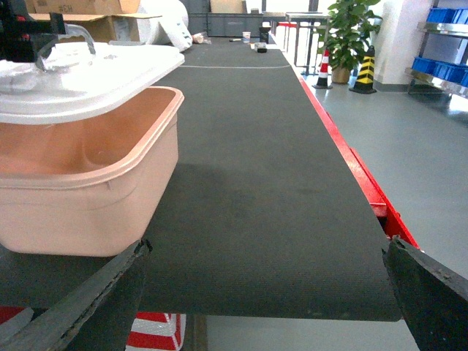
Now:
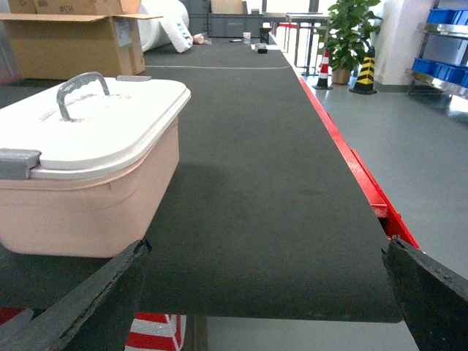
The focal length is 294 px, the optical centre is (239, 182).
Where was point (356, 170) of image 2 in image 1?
[355, 169]
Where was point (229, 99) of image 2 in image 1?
[229, 99]
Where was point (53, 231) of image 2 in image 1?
[52, 230]
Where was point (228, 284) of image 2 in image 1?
[227, 283]
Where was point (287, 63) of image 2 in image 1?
[286, 62]
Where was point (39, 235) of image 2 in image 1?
[38, 234]
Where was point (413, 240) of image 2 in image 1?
[413, 239]
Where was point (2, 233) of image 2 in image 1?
[1, 233]
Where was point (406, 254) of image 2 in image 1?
on the gripper
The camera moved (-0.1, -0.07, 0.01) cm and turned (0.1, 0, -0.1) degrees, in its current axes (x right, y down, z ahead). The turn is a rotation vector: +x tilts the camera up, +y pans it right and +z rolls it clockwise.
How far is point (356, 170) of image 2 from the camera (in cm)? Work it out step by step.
Same point in image 1: (355, 169)
Lens distortion: small
Corrected for the turn = (355, 169) rotated by (-0.1, 0, 0.1) degrees = (355, 170)
Parallax in x = 355 - 356 = -1 px, too small to triangulate
Depth by eye ≈ 61.7 cm
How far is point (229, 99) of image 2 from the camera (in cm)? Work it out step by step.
Same point in image 1: (229, 99)
Lens distortion: small
Corrected for the turn = (229, 99) rotated by (-0.1, 0, 0.1) degrees = (229, 100)
Parallax in y = 100 - 99 = 1 px, too small to triangulate
Depth by eye ≈ 103.3 cm
